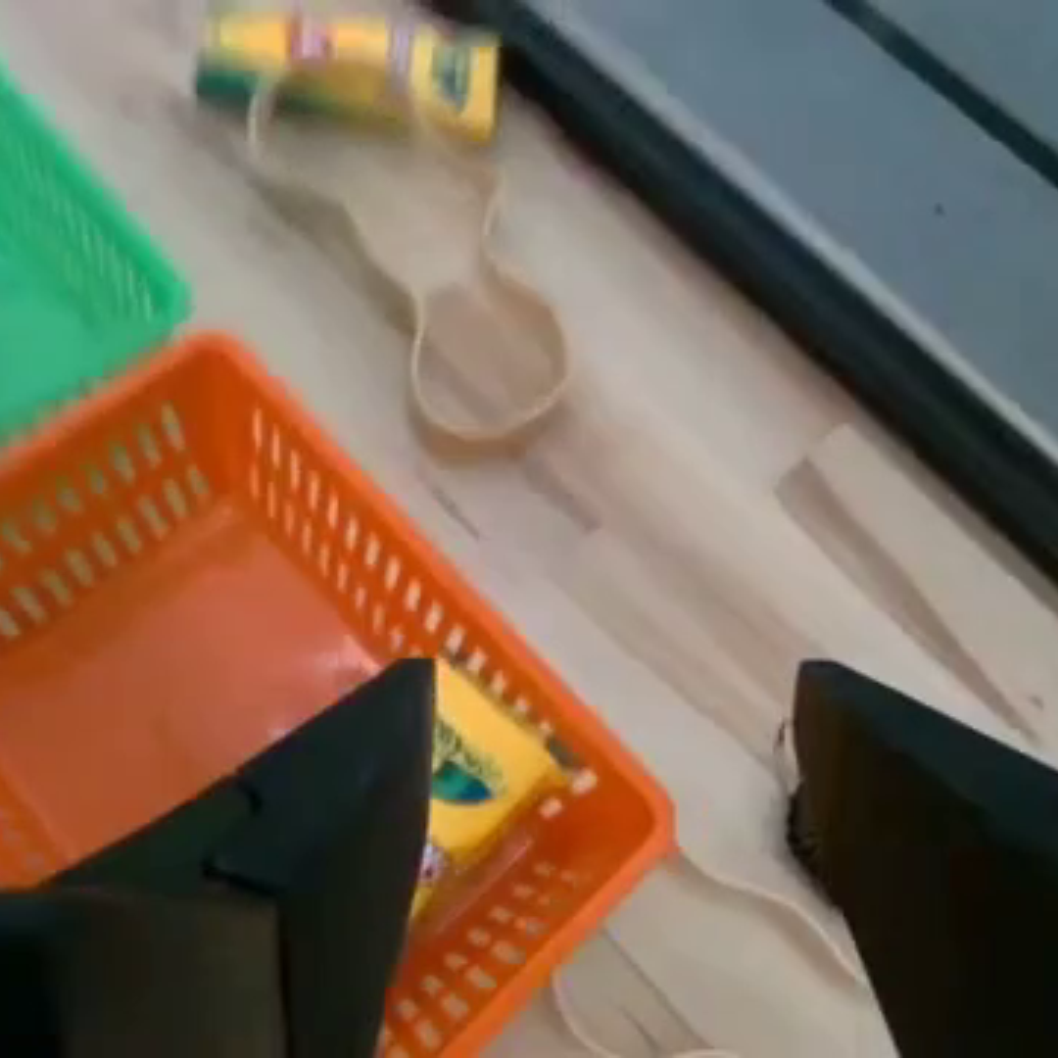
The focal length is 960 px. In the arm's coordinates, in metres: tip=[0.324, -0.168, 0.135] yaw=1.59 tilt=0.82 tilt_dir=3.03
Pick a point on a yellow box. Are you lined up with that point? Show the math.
Yellow box: at (398, 54)
Where the gripper would land if lowered straight down: (505, 836)
Gap right in the image ~ -0.038 m
Gap up in the image ~ 0.242 m
Image right, in the arm's axes = (cos(yaw), sin(yaw)) = (cos(1.59), sin(1.59)) = (-0.019, 1.000)
Image up, in the arm's axes = (-sin(yaw), cos(yaw)) = (-1.000, -0.019)
Move = gap right * image right + gap up * image up = -0.038 * (-0.019, 1.000) + 0.242 * (-1.000, -0.019) = (-0.241, -0.043) m
New position = tip + move = (0.324, -0.168) + (-0.241, -0.043) = (0.083, -0.211) m
Length of the move = sqrt((-0.241)**2 + (-0.043)**2) = 0.245 m
Lined up (within 0.02 m)? 0.245 >= 0.02, so no
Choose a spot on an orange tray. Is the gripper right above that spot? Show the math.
Orange tray: at (39, 656)
Where the gripper would land if lowered straight down: (505, 836)
Gap right in the image ~ -0.113 m
Gap up in the image ~ 0.043 m
Image right, in the arm's axes = (cos(yaw), sin(yaw)) = (cos(1.59), sin(1.59)) = (-0.019, 1.000)
Image up, in the arm's axes = (-sin(yaw), cos(yaw)) = (-1.000, -0.019)
Move = gap right * image right + gap up * image up = -0.113 * (-0.019, 1.000) + 0.043 * (-1.000, -0.019) = (-0.041, -0.114) m
New position = tip + move = (0.324, -0.168) + (-0.041, -0.114) = (0.283, -0.282) m
Length of the move = sqrt((-0.041)**2 + (-0.114)**2) = 0.121 m
Lined up (within 0.02 m)? 0.121 >= 0.02, so no
